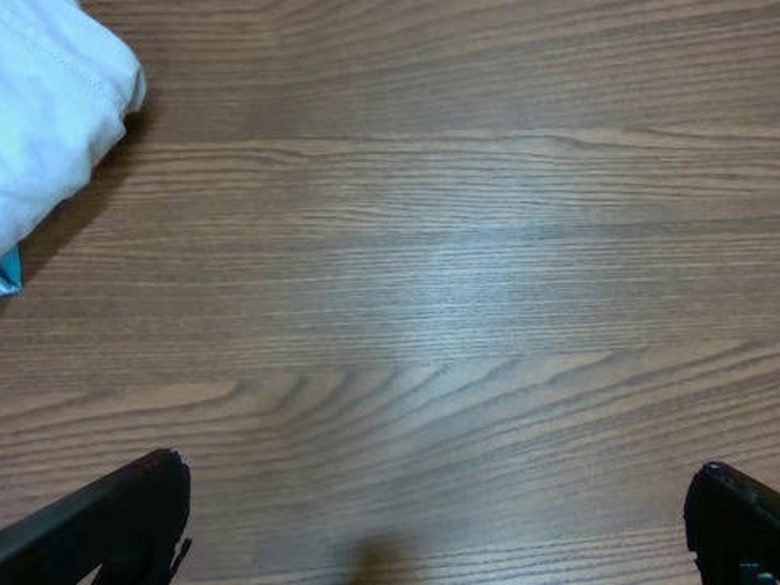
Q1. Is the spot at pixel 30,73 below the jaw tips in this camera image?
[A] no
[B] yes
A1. A

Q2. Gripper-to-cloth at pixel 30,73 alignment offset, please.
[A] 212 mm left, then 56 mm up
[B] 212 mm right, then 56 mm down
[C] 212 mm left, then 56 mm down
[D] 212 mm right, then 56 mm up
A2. A

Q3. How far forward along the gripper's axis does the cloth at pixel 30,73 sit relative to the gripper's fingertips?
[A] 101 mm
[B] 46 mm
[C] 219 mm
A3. C

